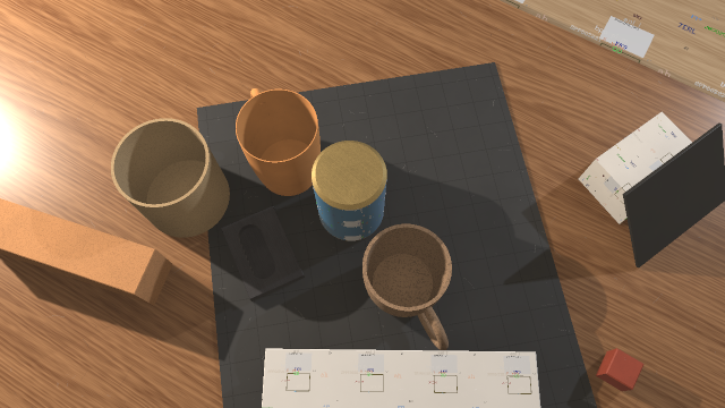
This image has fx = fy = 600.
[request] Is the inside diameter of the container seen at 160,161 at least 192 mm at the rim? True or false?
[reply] false
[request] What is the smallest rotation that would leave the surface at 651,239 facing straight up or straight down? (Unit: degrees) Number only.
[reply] 50
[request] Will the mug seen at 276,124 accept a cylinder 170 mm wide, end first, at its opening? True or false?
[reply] false
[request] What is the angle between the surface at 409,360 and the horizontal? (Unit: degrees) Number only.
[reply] 0
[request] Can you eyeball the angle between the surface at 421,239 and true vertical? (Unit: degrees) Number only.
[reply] 3
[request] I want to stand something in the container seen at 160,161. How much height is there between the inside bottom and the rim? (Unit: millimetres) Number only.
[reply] 96
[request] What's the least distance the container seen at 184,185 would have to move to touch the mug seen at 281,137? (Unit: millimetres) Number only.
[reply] 31
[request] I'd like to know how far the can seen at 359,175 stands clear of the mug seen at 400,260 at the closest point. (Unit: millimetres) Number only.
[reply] 21
